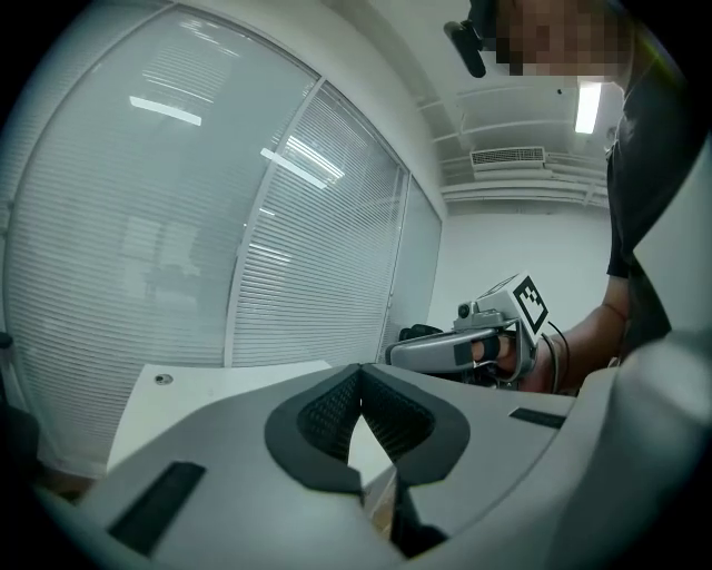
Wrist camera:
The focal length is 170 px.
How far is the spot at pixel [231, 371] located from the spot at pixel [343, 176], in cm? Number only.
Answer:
107.4
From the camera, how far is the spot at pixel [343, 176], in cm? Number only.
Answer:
84.9
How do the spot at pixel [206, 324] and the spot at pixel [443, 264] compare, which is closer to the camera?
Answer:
spot at pixel [206, 324]
